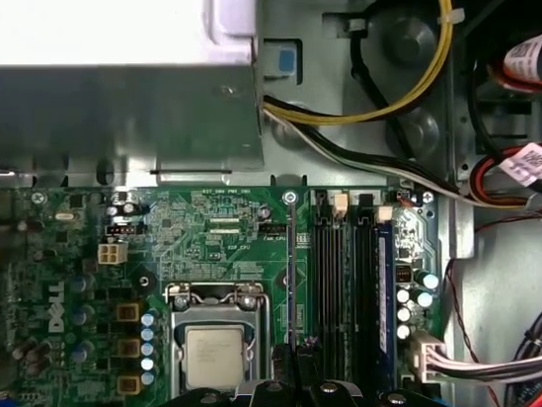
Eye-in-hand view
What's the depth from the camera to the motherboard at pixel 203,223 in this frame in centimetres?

20.7

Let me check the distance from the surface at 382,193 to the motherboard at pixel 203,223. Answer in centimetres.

9.6

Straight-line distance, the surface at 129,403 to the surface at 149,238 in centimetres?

8.7

